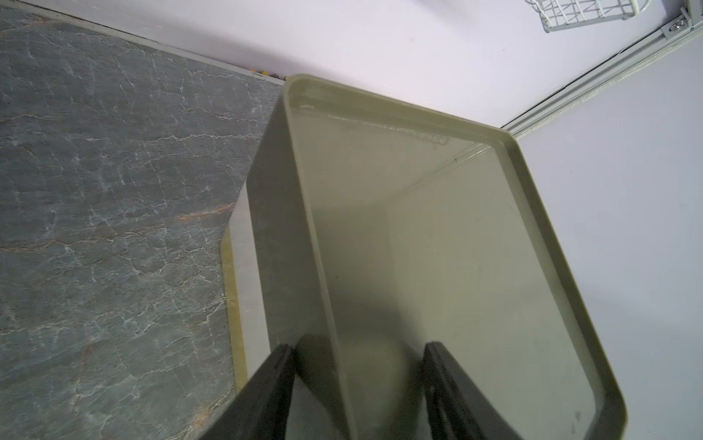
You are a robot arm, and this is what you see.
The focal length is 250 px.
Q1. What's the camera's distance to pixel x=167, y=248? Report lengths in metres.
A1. 0.230

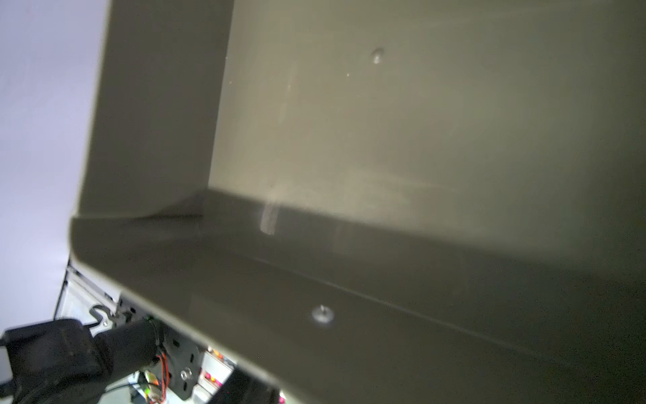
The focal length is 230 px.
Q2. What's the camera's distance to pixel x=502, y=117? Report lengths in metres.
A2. 0.071

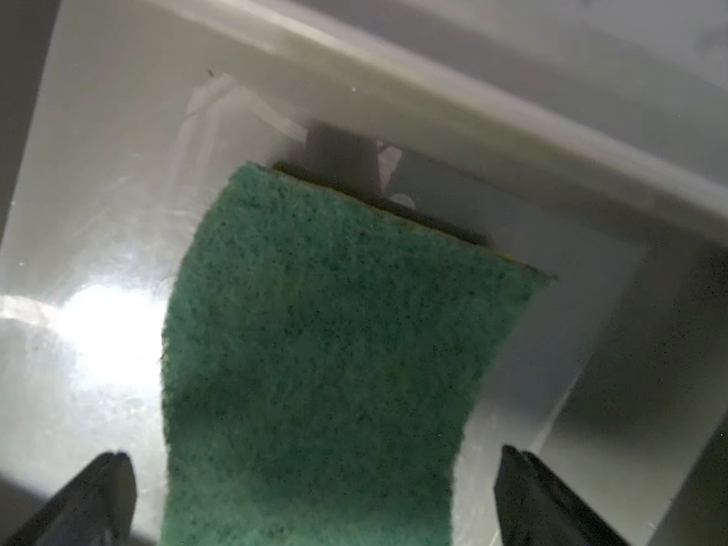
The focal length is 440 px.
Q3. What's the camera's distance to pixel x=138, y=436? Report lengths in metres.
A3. 0.118

